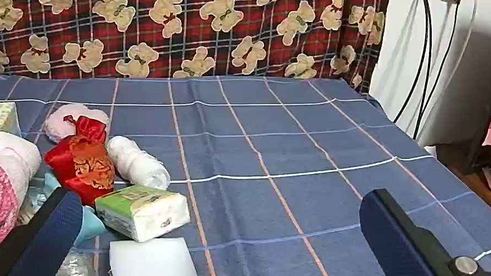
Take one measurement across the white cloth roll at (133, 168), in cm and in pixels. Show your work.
Actual size ≈ 3.4 cm
Endpoints: (125, 180), (146, 152)
Apparent size = √((146 - 125)² + (180 - 152)²) = 35 px
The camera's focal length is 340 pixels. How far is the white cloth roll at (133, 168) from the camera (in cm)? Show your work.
Distance from the camera = focal length · actual size / apparent size = 340 · 3.4 / 35 = 33.0 cm
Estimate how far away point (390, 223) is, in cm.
8.1
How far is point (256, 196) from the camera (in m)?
0.330
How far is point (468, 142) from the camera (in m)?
0.856
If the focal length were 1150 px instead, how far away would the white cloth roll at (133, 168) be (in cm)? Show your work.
Distance from the camera = focal length · actual size / apparent size = 1150 · 3.4 / 35 = 111.7 cm
